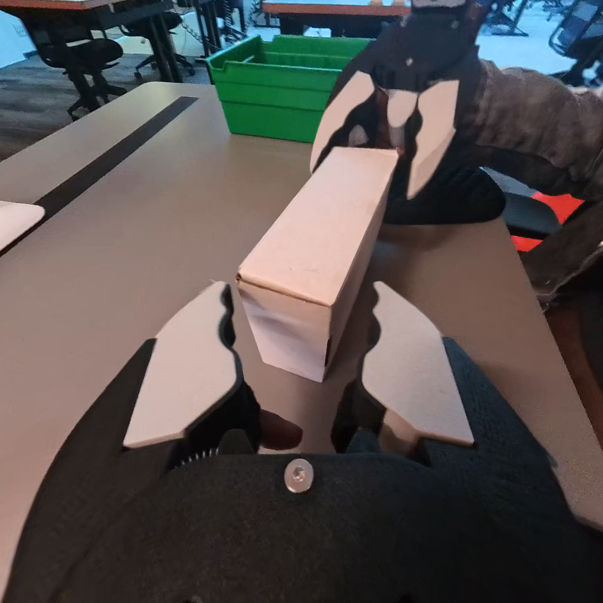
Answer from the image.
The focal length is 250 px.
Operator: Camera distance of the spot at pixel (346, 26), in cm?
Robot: Maybe 134.7 centimetres.
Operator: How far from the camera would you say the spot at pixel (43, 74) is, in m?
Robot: The spot at pixel (43, 74) sits about 3.116 metres away.
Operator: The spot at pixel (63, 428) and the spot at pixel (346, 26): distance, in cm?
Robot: It comes to 198.6 centimetres.
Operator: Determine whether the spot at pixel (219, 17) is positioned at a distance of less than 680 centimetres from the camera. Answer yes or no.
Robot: Yes.
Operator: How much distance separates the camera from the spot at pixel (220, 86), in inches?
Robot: Somewhere near 16.0 inches.
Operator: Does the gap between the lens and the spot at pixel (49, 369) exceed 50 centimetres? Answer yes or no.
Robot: No.
